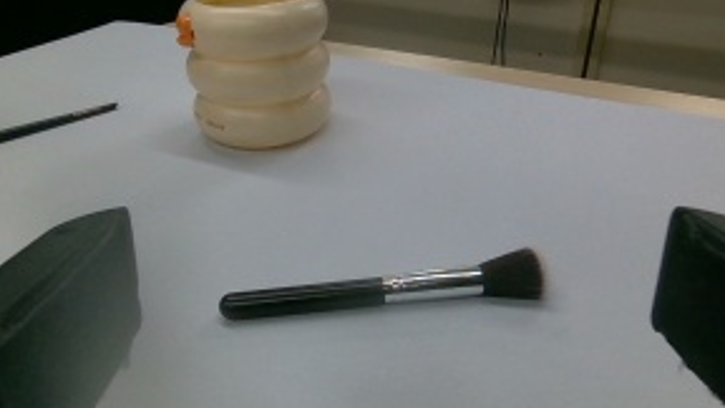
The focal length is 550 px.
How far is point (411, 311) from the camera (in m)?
0.248
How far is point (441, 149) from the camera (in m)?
0.380
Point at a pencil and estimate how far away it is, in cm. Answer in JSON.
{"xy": [3, 134], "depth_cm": 41.5}
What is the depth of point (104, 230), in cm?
8.0
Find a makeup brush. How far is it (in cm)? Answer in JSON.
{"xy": [509, 275], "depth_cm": 24.9}
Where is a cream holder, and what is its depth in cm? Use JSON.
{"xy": [247, 23], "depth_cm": 33.8}
